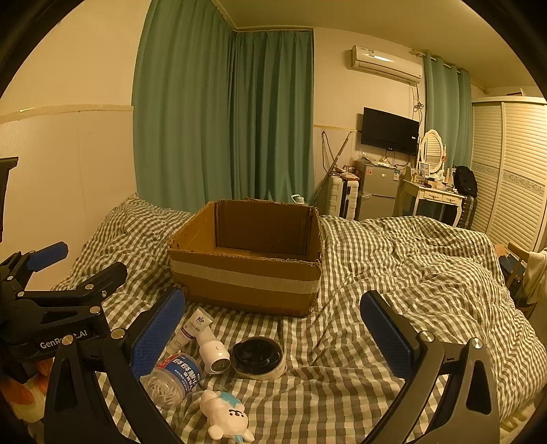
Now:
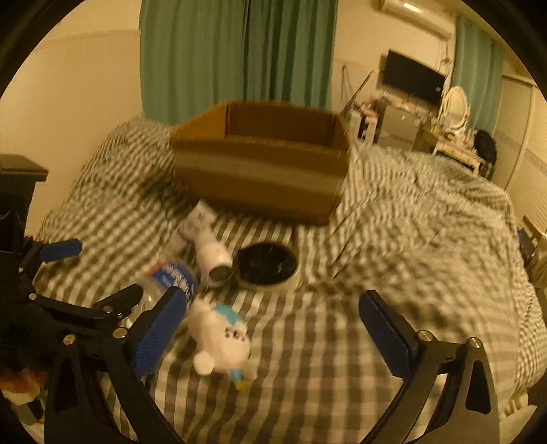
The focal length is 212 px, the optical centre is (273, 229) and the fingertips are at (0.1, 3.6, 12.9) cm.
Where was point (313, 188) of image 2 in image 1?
[292, 291]
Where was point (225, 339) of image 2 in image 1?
[229, 416]
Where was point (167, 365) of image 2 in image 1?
[186, 434]
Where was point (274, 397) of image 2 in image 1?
out of view
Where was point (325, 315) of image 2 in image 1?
[303, 395]
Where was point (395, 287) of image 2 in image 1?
[360, 369]
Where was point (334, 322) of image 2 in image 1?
[310, 400]
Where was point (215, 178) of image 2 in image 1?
[209, 284]
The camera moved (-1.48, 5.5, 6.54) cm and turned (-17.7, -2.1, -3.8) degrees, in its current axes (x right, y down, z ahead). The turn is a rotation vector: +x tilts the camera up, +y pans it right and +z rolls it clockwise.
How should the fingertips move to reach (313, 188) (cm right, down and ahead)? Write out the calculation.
Match in image 1: (292, 291)
Lens distortion: too large to triangulate
Depth by eye ≈ 29.4 cm
Right of the camera ≈ 5.7 cm
Down from the camera ≈ -5.9 cm
From the fingertips = (right, down, depth) - fingertips = (5.7, -5.9, 29.4) - (0.1, 3.6, 12.9) = (5.6, -9.5, 16.5) cm
Would closing now pinch that exact spot? no
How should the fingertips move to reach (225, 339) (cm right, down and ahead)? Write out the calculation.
Match in image 1: (229, 416)
Lens distortion: too large to triangulate
Depth by eye ≈ 13.1 cm
Right of the camera ≈ -3.4 cm
Down from the camera ≈ 7.7 cm
From the fingertips = (right, down, depth) - fingertips = (-3.4, 7.7, 13.1) - (0.1, 3.6, 12.9) = (-3.5, 4.1, 0.2) cm
Would closing now pinch that exact spot? no
